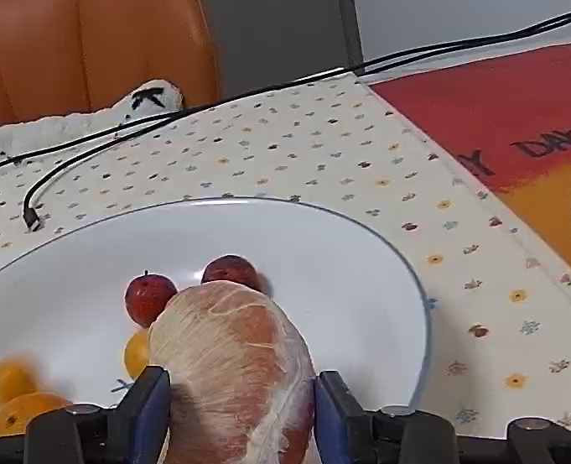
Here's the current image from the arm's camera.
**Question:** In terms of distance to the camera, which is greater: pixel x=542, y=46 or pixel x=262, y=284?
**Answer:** Pixel x=542, y=46 is further away.

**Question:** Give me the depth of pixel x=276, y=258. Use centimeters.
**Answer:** 27.3cm.

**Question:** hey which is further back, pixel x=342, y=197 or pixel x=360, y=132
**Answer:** Pixel x=360, y=132.

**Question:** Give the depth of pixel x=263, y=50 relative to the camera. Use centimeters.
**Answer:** Around 174.4cm.

